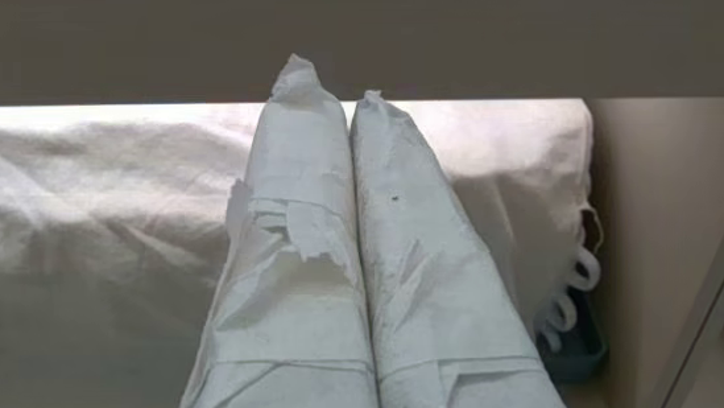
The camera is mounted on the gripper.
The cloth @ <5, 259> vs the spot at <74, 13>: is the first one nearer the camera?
no
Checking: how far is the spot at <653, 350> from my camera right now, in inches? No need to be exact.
29 inches
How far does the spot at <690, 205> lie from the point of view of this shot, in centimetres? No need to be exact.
66 centimetres
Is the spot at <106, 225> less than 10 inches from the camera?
no
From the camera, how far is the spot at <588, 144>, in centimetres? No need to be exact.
78 centimetres
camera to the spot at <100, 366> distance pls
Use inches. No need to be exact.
30 inches
